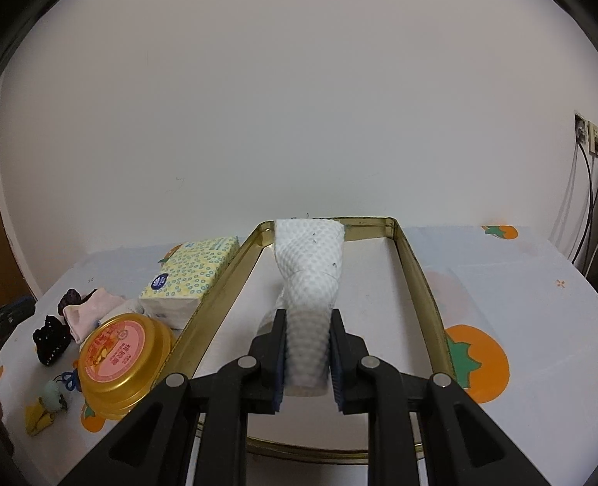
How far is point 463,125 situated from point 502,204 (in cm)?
17.7

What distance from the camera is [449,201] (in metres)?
0.349

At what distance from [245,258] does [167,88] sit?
327mm

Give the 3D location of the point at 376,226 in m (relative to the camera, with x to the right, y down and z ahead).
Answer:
(0.109, -0.024, 0.326)

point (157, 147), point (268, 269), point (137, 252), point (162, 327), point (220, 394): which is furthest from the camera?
point (137, 252)

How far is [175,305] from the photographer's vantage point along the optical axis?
0.714ft

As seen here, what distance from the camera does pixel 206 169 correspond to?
0.373m

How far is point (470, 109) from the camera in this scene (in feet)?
0.863

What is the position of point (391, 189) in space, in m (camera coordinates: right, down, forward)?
(0.148, -0.087, 0.357)

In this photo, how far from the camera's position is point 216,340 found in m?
0.209

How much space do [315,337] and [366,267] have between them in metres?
0.202

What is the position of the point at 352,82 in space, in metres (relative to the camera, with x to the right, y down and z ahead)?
(0.075, -0.231, 0.281)

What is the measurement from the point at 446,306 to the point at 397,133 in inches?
9.88

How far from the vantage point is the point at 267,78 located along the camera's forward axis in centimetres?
29.0

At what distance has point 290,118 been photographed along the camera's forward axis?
32.1 cm

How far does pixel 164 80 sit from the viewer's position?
0.957 feet

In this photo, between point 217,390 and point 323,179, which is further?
point 323,179

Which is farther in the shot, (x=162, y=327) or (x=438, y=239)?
(x=438, y=239)

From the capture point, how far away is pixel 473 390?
0.124m

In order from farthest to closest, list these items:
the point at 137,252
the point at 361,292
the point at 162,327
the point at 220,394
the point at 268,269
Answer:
the point at 137,252
the point at 268,269
the point at 361,292
the point at 162,327
the point at 220,394

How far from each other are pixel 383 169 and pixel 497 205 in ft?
0.814

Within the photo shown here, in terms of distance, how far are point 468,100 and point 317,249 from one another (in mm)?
369

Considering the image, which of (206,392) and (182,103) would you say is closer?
(206,392)
